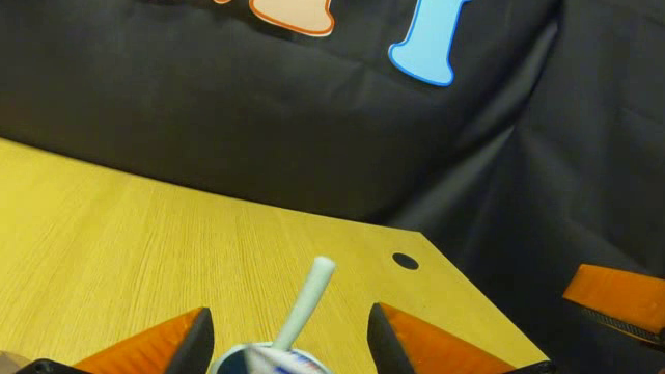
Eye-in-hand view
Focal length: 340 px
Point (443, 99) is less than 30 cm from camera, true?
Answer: no
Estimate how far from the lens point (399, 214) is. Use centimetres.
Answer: Point (399, 214) sits about 70.9 cm away.
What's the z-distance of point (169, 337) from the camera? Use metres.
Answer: 0.109 m or so.
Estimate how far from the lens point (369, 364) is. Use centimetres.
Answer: Roughly 29.9 cm from the viewpoint.
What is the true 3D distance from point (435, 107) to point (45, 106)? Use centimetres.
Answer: The distance is about 68.4 cm.
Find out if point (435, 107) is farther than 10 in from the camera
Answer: yes
